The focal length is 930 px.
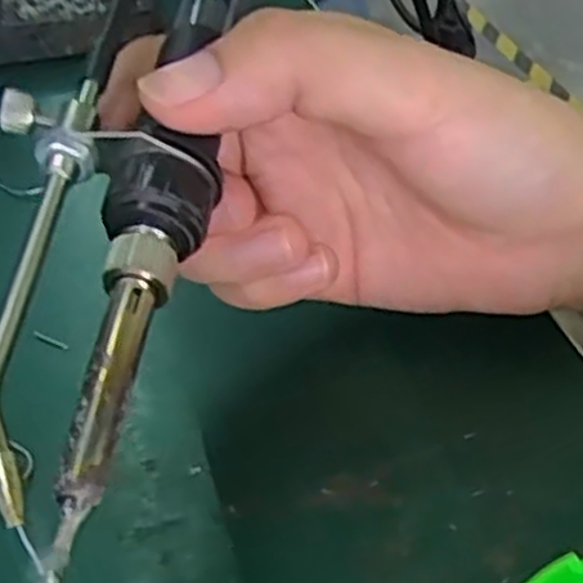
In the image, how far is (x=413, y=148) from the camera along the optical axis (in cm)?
19.4

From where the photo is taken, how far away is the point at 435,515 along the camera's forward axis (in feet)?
0.648

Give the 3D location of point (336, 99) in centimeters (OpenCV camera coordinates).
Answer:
(0.9, -3.6, 18.4)

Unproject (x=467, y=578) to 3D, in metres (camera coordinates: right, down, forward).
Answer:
(0.036, 0.059, 0.184)

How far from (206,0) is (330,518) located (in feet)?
0.377

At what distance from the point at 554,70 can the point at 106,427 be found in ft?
6.404

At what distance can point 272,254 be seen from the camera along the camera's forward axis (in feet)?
0.663

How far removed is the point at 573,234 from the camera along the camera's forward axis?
21.3cm

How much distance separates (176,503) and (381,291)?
0.250 feet

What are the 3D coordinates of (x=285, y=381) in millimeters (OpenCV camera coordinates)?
(-2, 24, 245)

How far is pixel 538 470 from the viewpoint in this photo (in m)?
0.204

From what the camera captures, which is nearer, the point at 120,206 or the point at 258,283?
the point at 120,206

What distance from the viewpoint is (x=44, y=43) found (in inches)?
15.84

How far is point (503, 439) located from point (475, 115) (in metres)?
0.074

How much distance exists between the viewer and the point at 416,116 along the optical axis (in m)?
0.189

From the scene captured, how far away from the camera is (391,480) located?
208 mm

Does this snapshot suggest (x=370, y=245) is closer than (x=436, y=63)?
No

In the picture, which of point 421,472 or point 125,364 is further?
point 421,472

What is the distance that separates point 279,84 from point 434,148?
3.6cm

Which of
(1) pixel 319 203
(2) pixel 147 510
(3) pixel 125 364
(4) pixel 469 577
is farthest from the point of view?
(1) pixel 319 203

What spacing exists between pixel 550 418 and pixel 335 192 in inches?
2.99

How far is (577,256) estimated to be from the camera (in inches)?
8.66

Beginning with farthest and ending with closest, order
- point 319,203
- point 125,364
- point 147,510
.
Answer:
point 319,203 > point 147,510 > point 125,364
